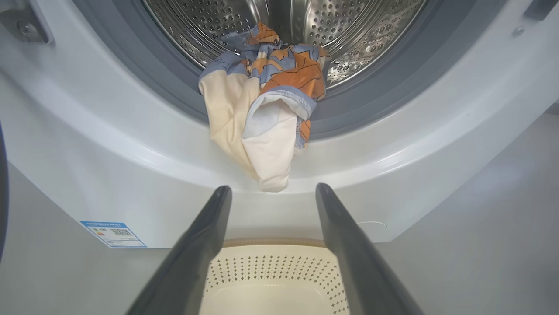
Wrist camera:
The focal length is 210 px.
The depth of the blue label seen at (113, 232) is 0.348m.
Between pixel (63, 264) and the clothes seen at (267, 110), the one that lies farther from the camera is pixel (63, 264).
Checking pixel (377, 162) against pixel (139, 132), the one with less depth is pixel (139, 132).
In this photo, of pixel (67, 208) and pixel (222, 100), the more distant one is pixel (67, 208).
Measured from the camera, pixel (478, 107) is 0.209m away.
